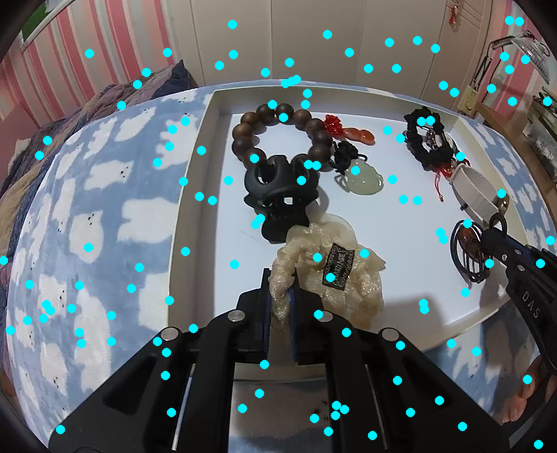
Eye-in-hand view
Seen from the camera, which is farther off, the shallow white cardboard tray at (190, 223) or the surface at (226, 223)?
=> surface at (226, 223)
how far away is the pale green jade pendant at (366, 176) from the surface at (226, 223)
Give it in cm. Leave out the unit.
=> 11.9
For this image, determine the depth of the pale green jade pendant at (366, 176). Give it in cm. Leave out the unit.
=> 16.7
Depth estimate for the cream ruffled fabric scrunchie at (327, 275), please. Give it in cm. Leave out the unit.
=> 11.6
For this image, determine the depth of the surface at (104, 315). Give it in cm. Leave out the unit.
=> 11.5
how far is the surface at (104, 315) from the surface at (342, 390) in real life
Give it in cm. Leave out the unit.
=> 17.1
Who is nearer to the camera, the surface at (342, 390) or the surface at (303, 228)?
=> surface at (342, 390)
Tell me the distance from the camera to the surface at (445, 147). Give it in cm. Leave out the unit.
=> 17.4
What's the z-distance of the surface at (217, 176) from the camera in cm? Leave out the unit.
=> 17.5
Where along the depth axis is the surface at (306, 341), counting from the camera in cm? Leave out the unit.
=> 7.0
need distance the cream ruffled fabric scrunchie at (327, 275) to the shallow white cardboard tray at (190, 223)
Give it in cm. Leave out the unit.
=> 9.2
